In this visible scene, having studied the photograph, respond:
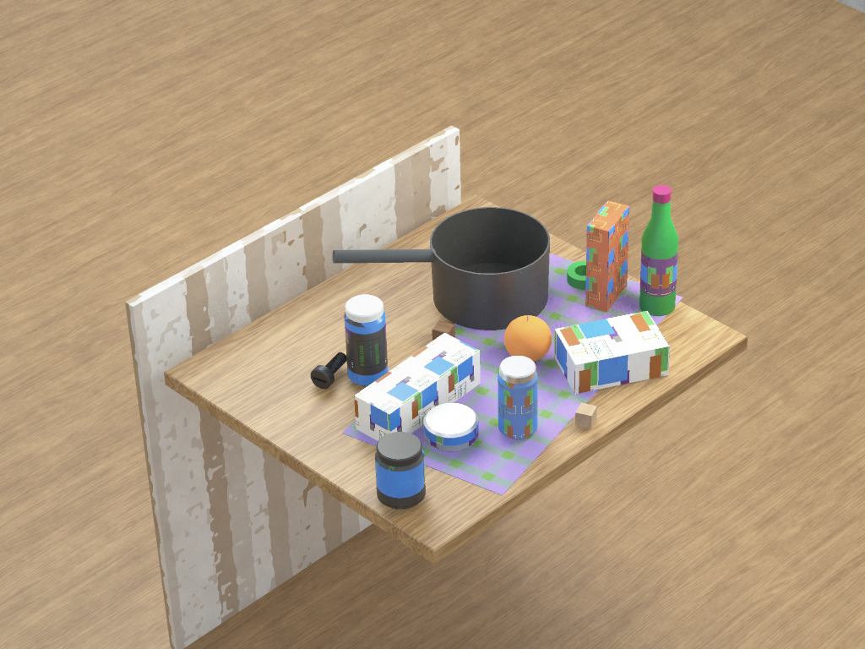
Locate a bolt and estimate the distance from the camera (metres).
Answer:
[328,371], 3.597 metres

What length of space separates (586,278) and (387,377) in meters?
0.42

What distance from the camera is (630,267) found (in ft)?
16.48

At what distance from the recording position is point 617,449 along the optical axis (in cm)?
451.0

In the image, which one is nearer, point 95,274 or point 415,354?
point 415,354

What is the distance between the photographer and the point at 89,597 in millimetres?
4204

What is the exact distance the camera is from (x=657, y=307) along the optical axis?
3739 mm

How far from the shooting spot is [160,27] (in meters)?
5.97

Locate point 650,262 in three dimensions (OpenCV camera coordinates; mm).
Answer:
(357, -102, 3692)

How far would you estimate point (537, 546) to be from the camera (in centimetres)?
428.5

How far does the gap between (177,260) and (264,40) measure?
3.345 ft

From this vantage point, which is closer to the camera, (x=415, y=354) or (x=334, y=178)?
(x=415, y=354)

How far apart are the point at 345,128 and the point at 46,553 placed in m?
1.62

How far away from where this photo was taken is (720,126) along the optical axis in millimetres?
5496

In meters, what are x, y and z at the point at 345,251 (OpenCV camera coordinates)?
(-0.143, -0.119, 3.676)

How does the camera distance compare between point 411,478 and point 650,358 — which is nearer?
point 411,478

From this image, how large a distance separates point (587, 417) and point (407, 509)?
1.099 ft

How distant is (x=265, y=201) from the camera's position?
5.28 meters
